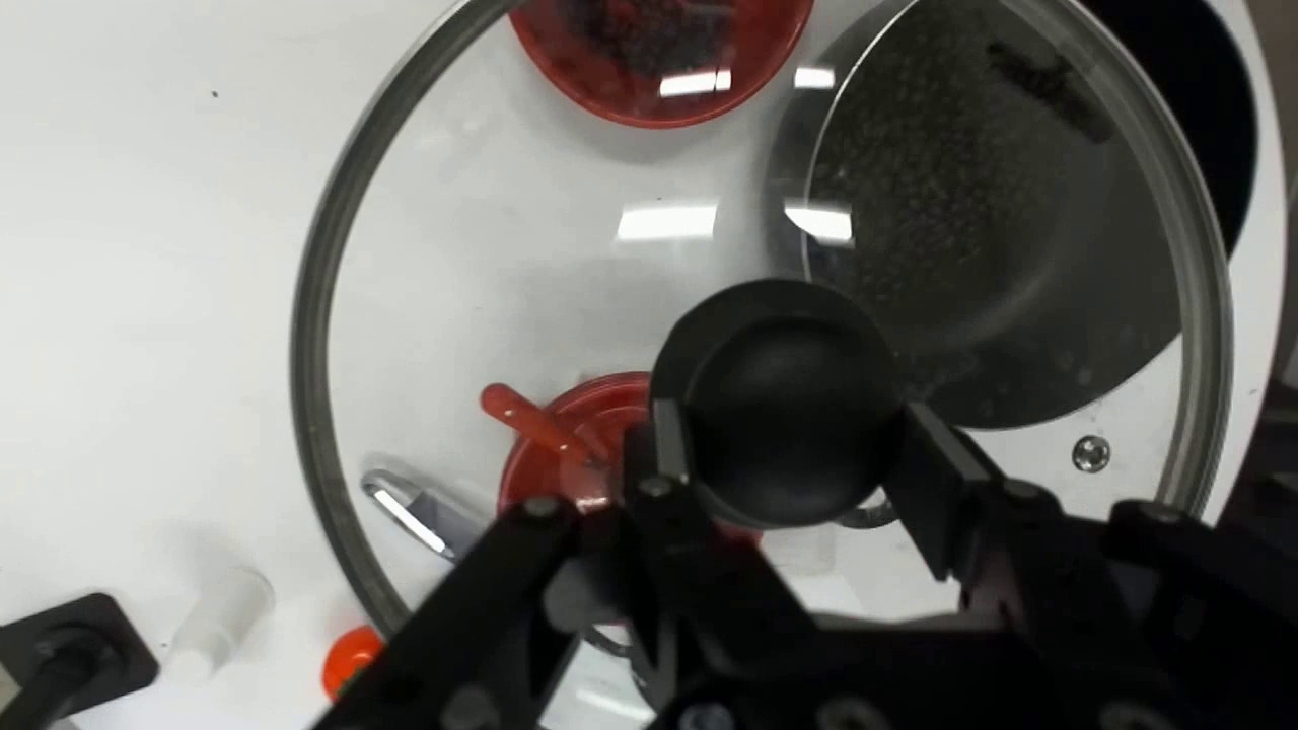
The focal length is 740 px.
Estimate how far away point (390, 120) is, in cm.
19.1
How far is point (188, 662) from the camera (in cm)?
41.3
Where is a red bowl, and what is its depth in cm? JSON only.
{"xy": [615, 92], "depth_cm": 41.1}
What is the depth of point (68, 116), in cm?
40.1
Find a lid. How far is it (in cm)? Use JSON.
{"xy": [620, 155], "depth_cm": 44.4}
